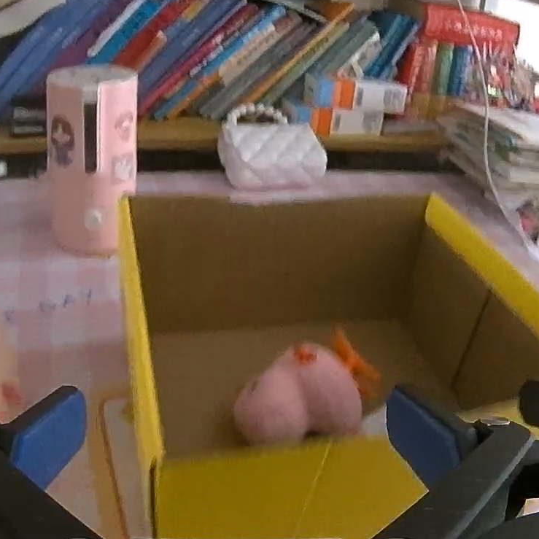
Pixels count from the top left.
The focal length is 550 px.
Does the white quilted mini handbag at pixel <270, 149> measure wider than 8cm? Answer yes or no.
Yes
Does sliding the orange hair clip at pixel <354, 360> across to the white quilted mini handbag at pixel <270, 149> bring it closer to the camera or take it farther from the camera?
farther
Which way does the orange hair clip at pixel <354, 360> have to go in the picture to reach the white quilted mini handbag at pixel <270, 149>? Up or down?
up
